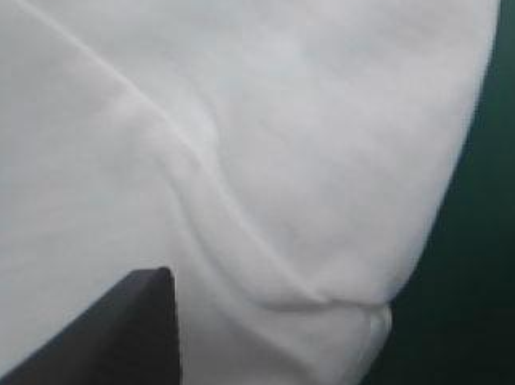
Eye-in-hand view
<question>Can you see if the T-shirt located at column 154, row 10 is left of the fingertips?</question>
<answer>Yes</answer>
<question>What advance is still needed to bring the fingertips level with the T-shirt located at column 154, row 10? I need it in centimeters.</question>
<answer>Approx. 4.2 cm</answer>
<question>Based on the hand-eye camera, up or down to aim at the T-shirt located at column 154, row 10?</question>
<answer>Up</answer>
